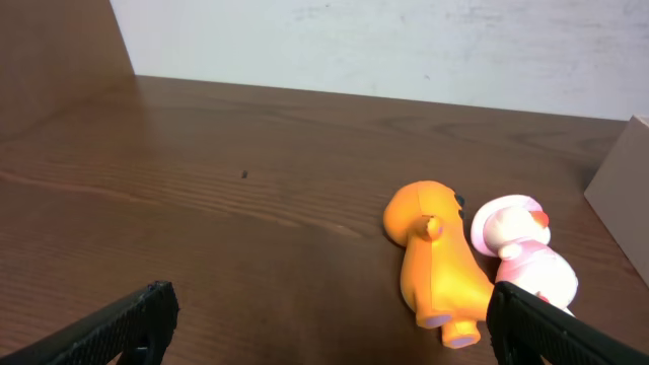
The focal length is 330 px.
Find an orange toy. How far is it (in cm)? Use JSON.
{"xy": [447, 288], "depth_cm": 22.3}
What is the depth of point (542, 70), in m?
0.519
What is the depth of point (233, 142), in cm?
46.7
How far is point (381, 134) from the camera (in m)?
0.492
